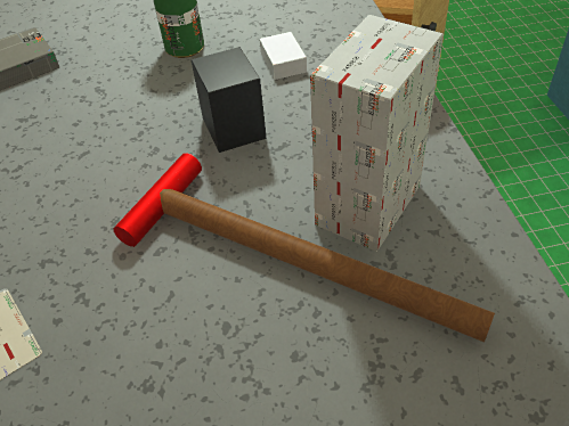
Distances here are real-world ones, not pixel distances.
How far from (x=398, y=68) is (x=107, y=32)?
1.743ft

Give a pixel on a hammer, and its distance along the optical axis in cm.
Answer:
(294, 252), 52.2 cm

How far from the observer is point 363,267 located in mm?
505

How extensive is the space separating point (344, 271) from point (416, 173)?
0.129 meters

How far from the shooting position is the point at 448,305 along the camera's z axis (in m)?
0.475

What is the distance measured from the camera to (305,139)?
0.654 m

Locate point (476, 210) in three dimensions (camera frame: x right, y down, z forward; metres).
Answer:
(0.184, -0.003, 0.572)

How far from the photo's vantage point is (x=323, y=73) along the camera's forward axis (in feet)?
1.446

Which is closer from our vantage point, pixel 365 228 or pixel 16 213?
pixel 365 228

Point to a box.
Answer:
[372,127]

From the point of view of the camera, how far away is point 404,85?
43.0 cm

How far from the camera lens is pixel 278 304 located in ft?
1.689

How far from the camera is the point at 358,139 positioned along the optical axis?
45.9cm

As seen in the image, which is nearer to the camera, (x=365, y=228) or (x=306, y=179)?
(x=365, y=228)

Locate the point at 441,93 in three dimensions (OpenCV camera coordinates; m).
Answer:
(0.518, -0.392, 1.954)

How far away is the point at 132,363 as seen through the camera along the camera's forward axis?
485mm

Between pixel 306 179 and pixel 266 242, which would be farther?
pixel 306 179

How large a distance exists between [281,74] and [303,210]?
0.220 meters
